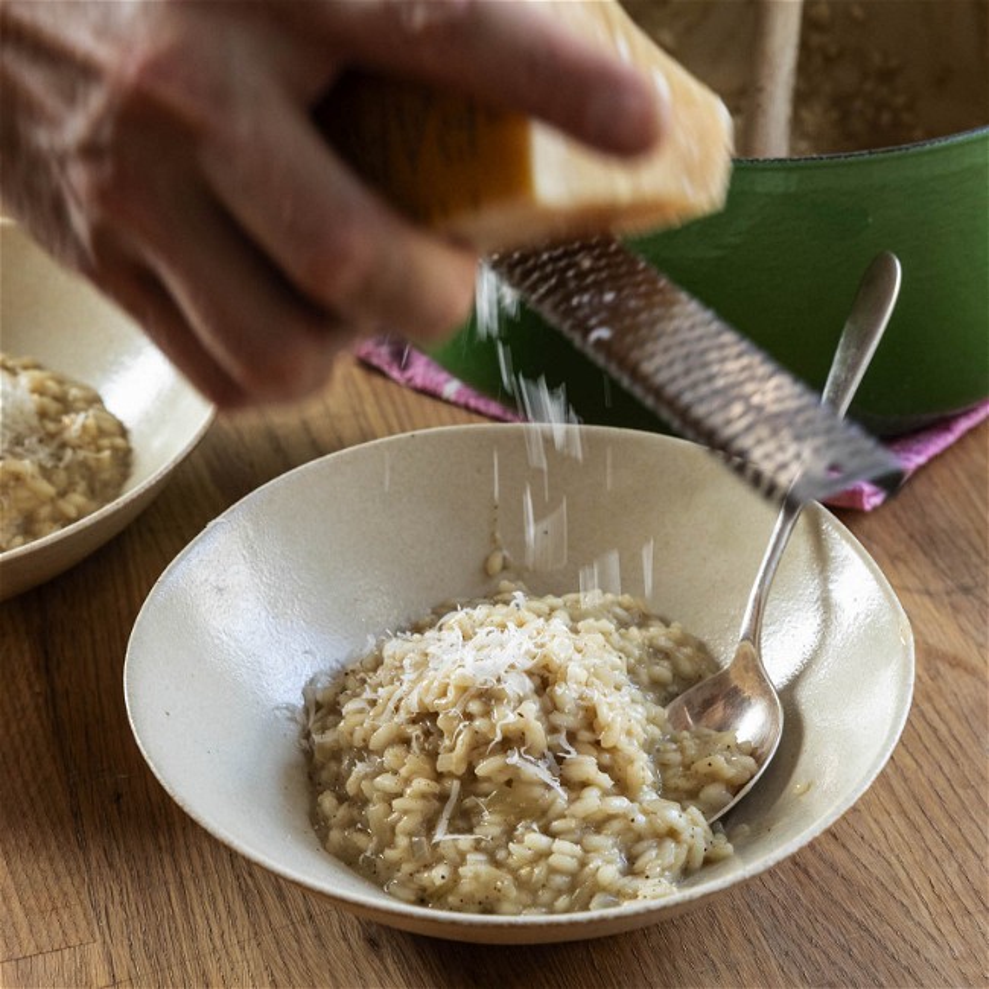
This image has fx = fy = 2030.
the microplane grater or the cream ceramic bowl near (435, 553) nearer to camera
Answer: The microplane grater is in front.
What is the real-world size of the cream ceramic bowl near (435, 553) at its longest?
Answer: About 10 in.
